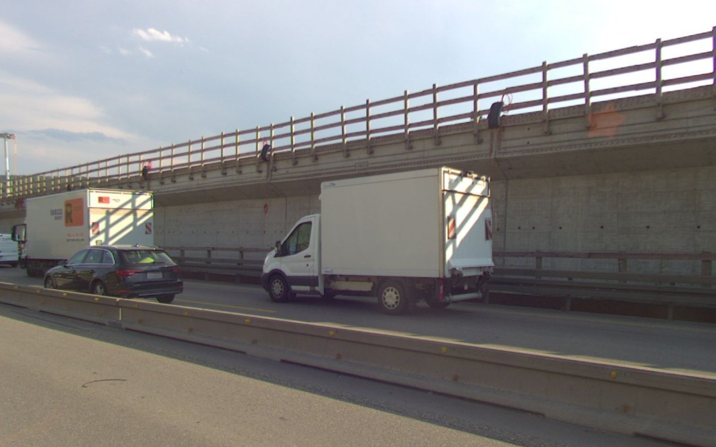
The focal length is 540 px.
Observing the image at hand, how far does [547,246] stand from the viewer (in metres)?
15.8

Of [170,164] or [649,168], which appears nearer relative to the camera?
[649,168]

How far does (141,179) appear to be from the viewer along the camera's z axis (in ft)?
95.5

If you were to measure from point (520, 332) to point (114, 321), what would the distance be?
23.0 ft

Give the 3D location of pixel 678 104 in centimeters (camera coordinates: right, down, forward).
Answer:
(749, -271, 1289)

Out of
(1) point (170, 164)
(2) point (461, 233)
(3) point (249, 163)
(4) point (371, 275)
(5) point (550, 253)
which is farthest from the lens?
(1) point (170, 164)

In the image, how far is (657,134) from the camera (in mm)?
13133

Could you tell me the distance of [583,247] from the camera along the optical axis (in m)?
15.2

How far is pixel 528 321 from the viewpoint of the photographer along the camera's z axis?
10.2 meters

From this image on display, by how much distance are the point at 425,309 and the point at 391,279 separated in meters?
0.92

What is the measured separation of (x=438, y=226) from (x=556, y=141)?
244 inches

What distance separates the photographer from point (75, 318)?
10.4 m

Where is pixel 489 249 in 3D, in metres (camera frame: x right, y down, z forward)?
(2.65, 0.51, 10.96)

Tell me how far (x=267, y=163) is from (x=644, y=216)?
13.9 m

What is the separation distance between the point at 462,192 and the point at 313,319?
371 cm

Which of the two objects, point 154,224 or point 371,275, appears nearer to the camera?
point 371,275

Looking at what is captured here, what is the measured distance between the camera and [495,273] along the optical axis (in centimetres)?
1120

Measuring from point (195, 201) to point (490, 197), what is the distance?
19.2m

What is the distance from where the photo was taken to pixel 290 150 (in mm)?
21078

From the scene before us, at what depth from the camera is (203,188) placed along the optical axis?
2525cm

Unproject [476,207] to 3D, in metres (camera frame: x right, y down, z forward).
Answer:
(2.30, -0.30, 10.61)

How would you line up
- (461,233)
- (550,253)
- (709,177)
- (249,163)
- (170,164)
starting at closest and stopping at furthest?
(461,233) → (709,177) → (550,253) → (249,163) → (170,164)

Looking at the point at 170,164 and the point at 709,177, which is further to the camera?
the point at 170,164
